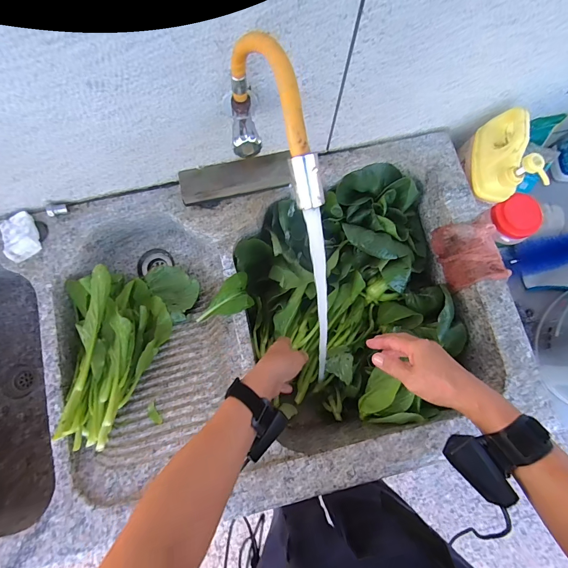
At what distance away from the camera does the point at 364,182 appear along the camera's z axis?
0.616m

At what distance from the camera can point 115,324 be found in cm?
53.3

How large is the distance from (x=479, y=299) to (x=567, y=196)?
45.4 centimetres

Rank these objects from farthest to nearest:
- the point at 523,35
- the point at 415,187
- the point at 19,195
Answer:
the point at 415,187, the point at 19,195, the point at 523,35

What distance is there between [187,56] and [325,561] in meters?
0.588

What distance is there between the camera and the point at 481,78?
49.7 centimetres

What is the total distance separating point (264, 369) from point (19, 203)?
0.480 meters

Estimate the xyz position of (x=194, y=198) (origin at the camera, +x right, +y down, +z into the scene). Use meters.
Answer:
(-0.147, -0.140, 0.542)

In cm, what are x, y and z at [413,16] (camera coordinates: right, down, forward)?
(14.7, -30.4, 37.5)

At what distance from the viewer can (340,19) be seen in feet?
1.177

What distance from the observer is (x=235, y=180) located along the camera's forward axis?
54.4 cm

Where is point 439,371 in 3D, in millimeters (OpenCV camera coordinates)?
(178, 100, 377)

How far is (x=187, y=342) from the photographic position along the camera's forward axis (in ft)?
1.922

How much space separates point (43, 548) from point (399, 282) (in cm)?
67.3

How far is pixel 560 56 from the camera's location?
1.615 feet

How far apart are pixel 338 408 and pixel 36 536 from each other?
497mm

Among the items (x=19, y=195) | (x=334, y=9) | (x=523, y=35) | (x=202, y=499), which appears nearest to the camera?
(x=202, y=499)

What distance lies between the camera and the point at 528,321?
0.680 meters

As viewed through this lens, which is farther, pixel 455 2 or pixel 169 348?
pixel 169 348

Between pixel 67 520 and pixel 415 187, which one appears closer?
pixel 67 520

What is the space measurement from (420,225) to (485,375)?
0.984 ft

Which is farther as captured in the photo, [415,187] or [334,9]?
[415,187]

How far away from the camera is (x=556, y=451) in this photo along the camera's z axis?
1.030ft
